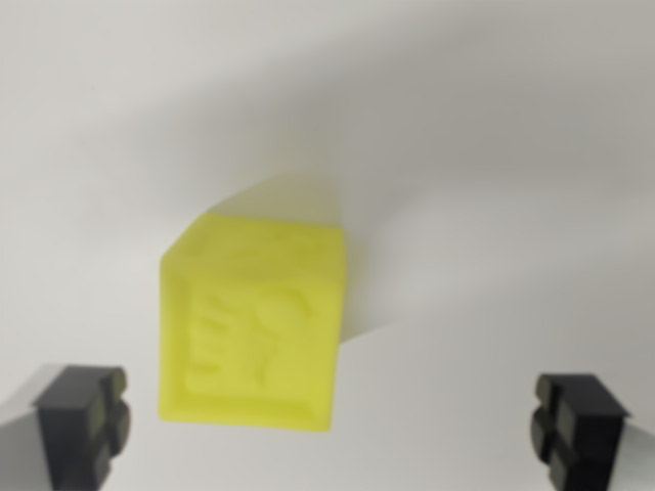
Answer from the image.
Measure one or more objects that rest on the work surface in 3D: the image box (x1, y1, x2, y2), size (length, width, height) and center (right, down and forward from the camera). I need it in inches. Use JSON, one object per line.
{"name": "yellow toy block", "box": [160, 214, 346, 431], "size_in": [2.2, 2.1, 2.0], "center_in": [-0.9, 0.9, 7.1]}

